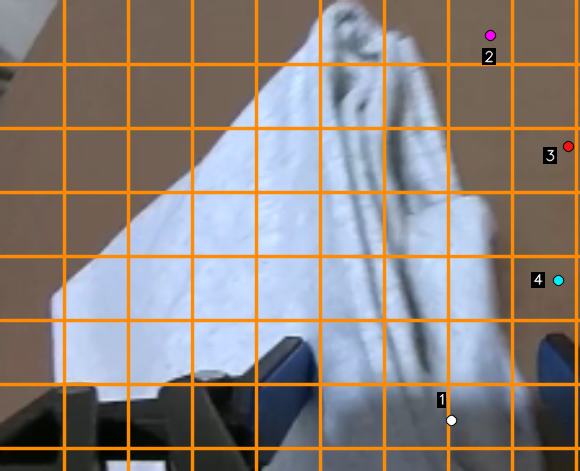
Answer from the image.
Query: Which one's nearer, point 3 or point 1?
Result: point 1
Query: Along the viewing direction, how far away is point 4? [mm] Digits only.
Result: 148
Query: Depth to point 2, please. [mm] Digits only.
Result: 183
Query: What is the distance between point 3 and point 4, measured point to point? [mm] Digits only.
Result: 37
